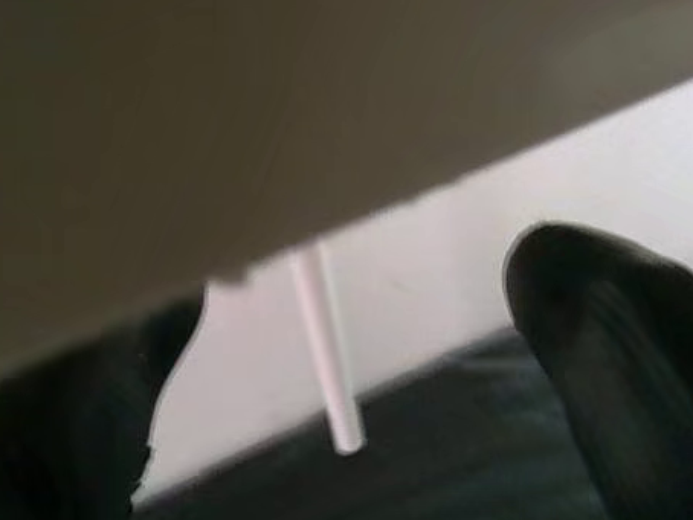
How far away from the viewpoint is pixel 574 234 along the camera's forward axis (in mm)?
90

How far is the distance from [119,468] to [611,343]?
60 millimetres

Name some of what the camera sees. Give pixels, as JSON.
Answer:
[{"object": "thin rod", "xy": [327, 365]}]

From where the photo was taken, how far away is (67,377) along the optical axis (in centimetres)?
6.5

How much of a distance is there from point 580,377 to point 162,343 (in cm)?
5.5

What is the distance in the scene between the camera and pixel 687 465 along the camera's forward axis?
0.065 meters

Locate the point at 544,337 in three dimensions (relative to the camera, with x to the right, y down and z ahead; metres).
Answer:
(0.028, 0.011, 0.091)

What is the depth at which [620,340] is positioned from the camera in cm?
7.4

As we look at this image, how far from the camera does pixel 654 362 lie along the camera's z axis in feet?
0.228

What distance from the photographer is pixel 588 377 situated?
79 mm

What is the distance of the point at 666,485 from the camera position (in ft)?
0.222

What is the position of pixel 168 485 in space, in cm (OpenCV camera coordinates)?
(-17.0, 21.6, 58.6)

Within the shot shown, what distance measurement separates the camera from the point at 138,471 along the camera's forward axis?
0.261 feet
